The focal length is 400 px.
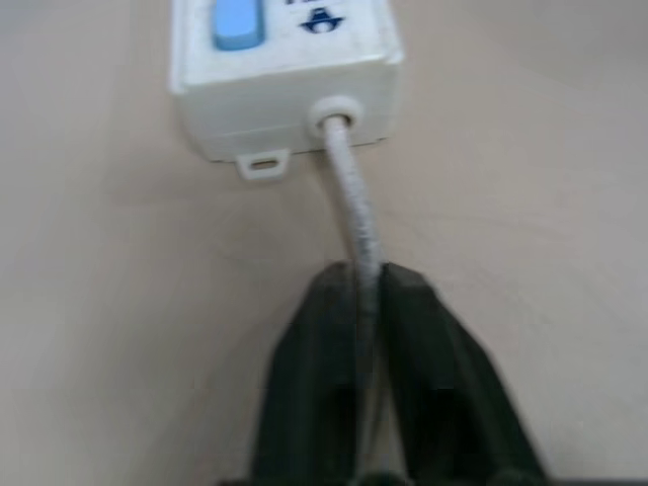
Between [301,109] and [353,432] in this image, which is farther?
[301,109]

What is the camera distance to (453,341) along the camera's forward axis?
70mm

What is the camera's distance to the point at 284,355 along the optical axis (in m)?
0.069

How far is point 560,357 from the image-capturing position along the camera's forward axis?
4.01 inches

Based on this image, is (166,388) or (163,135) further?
(163,135)

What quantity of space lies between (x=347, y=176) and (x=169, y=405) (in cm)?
7.6

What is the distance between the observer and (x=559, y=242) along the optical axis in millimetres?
113

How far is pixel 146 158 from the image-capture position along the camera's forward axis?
13.1 cm

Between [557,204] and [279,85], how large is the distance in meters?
0.087

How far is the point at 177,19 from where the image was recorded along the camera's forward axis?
0.110 metres

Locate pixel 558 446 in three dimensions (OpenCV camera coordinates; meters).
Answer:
(0.056, 0.048, 0.095)

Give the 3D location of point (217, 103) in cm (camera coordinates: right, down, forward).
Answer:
(-2.9, -3.7, 10.4)

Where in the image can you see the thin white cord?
[350,192]

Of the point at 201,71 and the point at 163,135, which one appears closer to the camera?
the point at 201,71

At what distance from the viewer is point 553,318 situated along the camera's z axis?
10.6cm

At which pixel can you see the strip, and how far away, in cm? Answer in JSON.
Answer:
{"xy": [285, 82], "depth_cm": 10.1}

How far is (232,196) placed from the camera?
124 mm

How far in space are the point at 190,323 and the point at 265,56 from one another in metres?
0.074

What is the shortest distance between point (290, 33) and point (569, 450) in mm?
124
